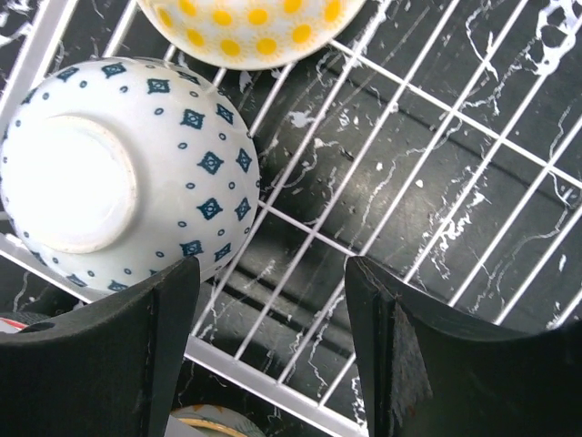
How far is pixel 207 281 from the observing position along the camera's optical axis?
0.771 feet

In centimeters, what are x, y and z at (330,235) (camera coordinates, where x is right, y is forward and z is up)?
(2.4, 22.6, -0.8)

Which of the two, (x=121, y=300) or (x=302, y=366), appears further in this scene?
(x=302, y=366)

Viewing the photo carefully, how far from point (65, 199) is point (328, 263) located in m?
0.151

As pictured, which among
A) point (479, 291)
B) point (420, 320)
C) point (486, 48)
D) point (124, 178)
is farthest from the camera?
point (479, 291)

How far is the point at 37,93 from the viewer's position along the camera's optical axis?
0.136 meters

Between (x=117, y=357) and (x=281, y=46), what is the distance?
13.8 centimetres

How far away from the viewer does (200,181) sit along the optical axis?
138 millimetres

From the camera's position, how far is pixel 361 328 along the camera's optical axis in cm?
12.1

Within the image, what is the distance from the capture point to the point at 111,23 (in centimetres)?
21.4

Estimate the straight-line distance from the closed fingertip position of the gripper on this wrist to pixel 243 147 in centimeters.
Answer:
5.3

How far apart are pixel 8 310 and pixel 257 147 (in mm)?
208

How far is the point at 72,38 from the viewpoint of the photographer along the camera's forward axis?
0.217 m

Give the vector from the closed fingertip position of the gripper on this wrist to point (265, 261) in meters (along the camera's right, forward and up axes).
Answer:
(-0.008, 0.081, -0.009)

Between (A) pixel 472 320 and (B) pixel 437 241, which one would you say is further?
(B) pixel 437 241

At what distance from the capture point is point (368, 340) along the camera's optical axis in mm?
112

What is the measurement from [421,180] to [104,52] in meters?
0.209

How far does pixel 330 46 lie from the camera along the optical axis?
0.210 meters

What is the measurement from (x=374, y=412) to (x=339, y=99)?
169 mm

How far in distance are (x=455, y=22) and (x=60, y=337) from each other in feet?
0.779

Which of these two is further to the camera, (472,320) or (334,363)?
(334,363)

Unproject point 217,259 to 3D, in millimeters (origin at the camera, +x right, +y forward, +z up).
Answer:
(-34, 163, -17)

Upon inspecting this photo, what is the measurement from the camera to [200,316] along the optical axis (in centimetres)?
23.9

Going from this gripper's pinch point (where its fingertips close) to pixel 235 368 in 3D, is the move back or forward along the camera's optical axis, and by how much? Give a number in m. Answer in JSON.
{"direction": "forward", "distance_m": 0.041}

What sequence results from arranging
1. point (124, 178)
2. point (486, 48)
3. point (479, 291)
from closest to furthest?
1. point (124, 178)
2. point (486, 48)
3. point (479, 291)

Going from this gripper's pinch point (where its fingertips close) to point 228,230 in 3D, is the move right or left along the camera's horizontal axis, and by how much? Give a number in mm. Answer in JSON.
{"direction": "left", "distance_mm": 19}

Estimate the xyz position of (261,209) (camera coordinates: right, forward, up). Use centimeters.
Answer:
(-1.9, 22.6, 0.8)
